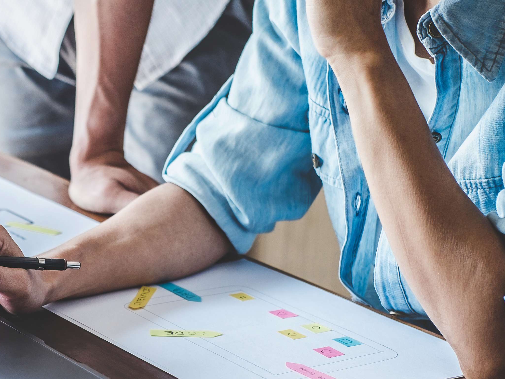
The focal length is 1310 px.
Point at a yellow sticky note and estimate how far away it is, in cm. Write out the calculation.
Pixel: (183, 332)
Endpoints: (149, 332), (223, 333)
Size in pixels = √((223 - 149)² + (333 - 332)²) = 74 px
Actual size ≈ 4.8 cm
Depth = focal length × actual size / size in pixels = 1310 × 4.8 / 74 = 85.0 cm
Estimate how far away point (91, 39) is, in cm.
134.3
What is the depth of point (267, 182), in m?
1.045
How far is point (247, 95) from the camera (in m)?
1.059
